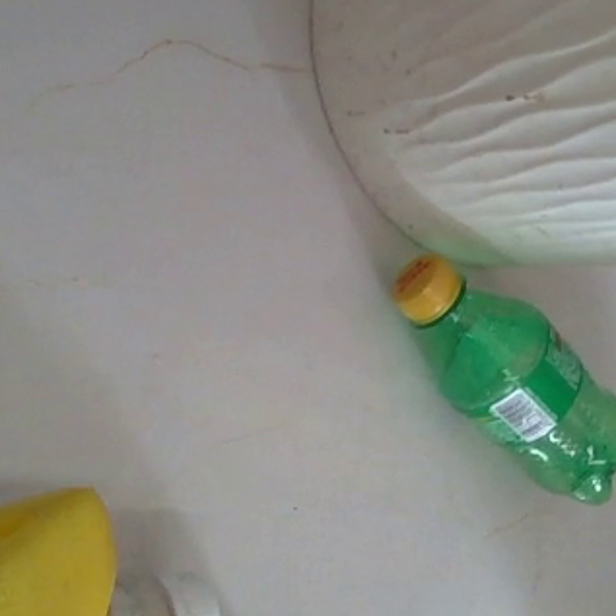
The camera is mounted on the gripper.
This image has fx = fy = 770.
Prompt: I need the width of the green bottle near (504, 368). Use cm.
Response: 5.5

